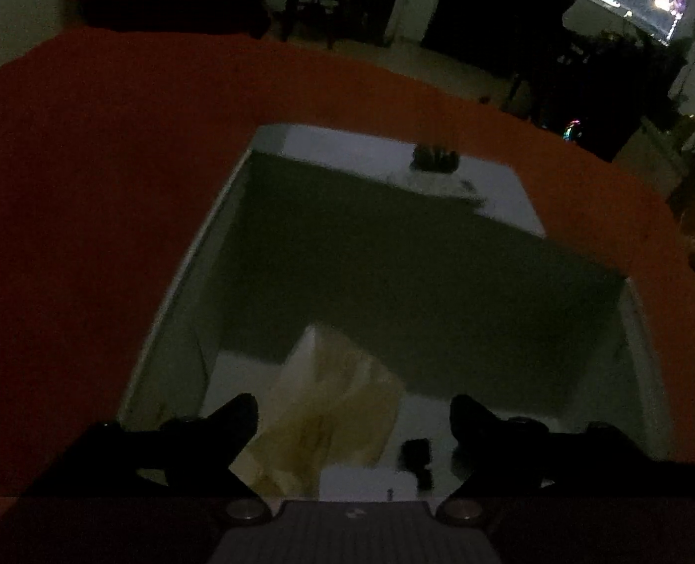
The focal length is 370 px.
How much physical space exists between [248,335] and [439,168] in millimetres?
330

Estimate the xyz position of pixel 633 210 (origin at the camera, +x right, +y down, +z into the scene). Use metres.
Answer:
(0.658, -0.184, 0.668)

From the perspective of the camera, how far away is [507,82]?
2591 millimetres

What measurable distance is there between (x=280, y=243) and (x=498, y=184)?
37.3cm

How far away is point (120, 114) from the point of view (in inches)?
17.80

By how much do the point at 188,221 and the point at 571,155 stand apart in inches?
31.82

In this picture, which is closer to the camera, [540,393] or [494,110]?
[540,393]

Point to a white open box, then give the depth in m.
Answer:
(184,287), 0.175 m

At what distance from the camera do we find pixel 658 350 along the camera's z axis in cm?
41.5

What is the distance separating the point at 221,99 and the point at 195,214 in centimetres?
26.9

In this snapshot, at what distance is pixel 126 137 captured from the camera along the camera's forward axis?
418mm

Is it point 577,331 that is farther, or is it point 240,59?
point 240,59

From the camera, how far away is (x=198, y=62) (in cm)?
59.3

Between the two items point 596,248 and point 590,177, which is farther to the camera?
point 590,177

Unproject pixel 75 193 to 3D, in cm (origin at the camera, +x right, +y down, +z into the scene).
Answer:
(-31.6, -11.2, 34.3)

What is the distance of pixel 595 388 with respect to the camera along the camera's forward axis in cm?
28.5

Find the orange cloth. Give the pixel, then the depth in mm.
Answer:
[85, 193], 347 mm

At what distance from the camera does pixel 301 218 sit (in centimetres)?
27.6

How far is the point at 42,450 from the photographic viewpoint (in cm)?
18.7
